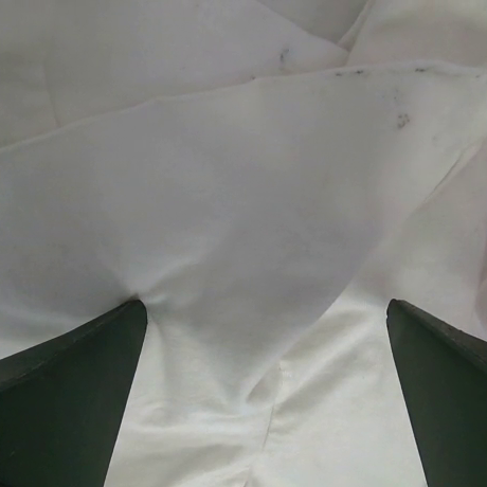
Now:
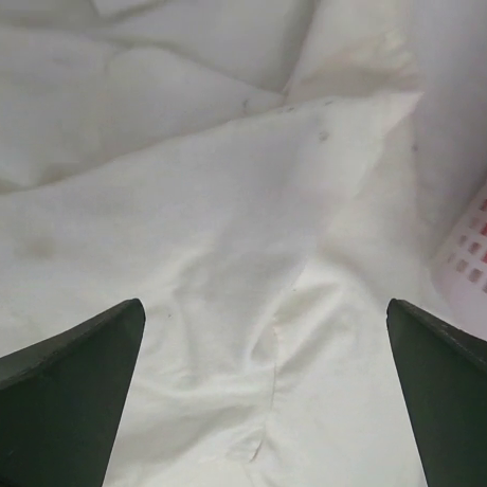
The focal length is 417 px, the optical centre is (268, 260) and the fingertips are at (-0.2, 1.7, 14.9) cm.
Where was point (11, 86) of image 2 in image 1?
out of view
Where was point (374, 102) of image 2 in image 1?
out of view
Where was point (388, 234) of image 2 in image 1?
[446, 257]
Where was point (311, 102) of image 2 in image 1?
[393, 65]
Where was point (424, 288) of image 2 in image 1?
[472, 323]
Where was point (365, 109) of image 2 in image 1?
[475, 86]
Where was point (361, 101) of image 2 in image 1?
[473, 73]
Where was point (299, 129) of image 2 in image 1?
[367, 106]
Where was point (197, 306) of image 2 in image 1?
[181, 330]
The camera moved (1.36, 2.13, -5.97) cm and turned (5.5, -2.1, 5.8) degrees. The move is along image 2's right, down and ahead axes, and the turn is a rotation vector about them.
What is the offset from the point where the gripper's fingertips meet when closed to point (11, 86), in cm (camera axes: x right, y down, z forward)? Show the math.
Same point in image 1: out of view, so can't triangulate
Depth: about 15.8 cm
Right of the camera: about -9.9 cm
Down from the camera: about -6.7 cm
From the fingertips = (right, down, depth) - fingertips = (-9.9, -6.7, 15.8) - (-0.2, 1.7, 14.9) = (-9.7, -8.4, 0.9) cm
Between the fingers? no
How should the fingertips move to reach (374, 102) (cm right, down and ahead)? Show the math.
Same point in image 1: out of view, so can't triangulate
Depth: about 16.6 cm
Right of the camera = (x - centre x) * depth / focal length = (374 - 268) * 16.6 / 417 = 4.2 cm
Down from the camera = (y - centre y) * depth / focal length = (102 - 260) * 16.6 / 417 = -6.3 cm
From the fingertips = (right, down, depth) - fingertips = (4.2, -6.3, 16.6) - (-0.2, 1.7, 14.9) = (4.4, -8.0, 1.7) cm
Between the fingers? no
